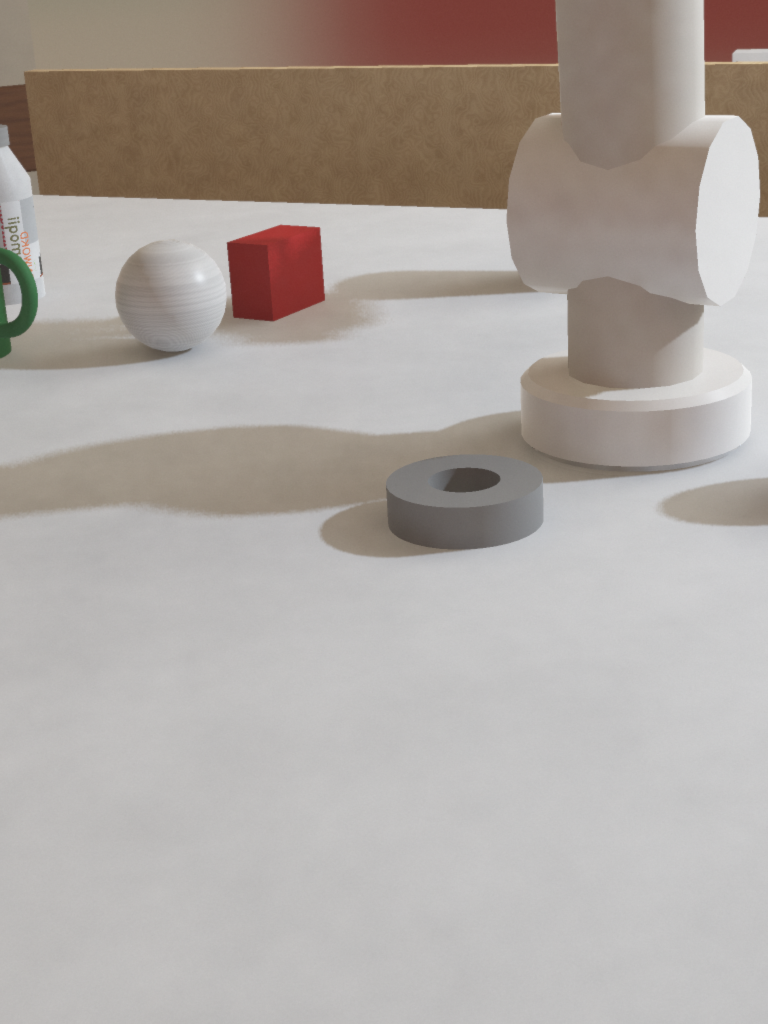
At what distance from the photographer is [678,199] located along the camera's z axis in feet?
2.32

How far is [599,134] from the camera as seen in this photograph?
720mm

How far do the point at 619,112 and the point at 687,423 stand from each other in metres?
0.14

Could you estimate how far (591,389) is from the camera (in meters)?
0.76

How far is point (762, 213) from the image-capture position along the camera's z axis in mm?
1479

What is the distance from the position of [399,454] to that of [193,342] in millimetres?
247

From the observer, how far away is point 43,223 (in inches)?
58.01

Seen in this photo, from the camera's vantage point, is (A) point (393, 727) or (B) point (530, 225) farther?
(B) point (530, 225)

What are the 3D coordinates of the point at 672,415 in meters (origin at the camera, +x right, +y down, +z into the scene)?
(0.134, -0.045, 0.740)

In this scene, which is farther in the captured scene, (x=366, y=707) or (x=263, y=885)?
(x=366, y=707)

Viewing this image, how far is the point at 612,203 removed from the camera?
0.72m

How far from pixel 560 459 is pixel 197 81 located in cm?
106.2

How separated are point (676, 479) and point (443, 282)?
17.66 inches

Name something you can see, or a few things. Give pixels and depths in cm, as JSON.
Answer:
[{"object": "ball", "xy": [170, 295], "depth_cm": 96.8}]

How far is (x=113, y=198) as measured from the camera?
1585mm

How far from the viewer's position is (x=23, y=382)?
0.96 m

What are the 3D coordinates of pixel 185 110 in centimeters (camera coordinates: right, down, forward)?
(-21.3, -43.2, 171.3)
